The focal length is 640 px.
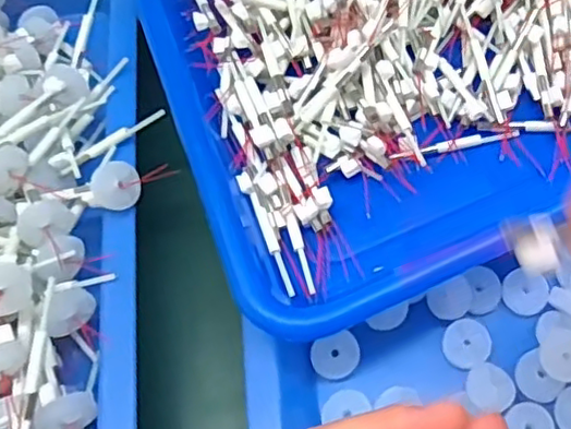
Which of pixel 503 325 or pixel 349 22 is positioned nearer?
pixel 503 325

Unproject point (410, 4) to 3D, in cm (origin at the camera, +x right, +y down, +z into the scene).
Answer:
(6.2, -10.3, 30.3)

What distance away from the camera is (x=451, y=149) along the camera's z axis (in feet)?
0.933

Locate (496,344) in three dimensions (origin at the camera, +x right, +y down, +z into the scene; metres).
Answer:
(0.094, 0.058, 0.278)

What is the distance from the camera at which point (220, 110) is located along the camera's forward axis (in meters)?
0.309

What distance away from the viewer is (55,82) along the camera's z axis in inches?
13.23

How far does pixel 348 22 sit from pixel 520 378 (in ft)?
0.608

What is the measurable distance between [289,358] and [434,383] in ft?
0.205

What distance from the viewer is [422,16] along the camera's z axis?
30.2 centimetres

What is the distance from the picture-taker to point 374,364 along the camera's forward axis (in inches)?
11.30

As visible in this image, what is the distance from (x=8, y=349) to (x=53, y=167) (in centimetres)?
8.9

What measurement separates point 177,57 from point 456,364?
0.192 metres

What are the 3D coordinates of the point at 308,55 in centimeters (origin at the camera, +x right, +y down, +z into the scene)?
(1.3, -7.8, 31.2)

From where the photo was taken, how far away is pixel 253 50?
31.3cm

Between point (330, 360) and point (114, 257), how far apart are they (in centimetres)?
10.4

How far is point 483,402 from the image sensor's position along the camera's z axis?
26.4 centimetres

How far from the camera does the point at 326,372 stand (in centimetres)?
28.9

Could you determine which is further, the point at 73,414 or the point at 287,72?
the point at 287,72

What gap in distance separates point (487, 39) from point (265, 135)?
120 mm

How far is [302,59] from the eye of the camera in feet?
1.030
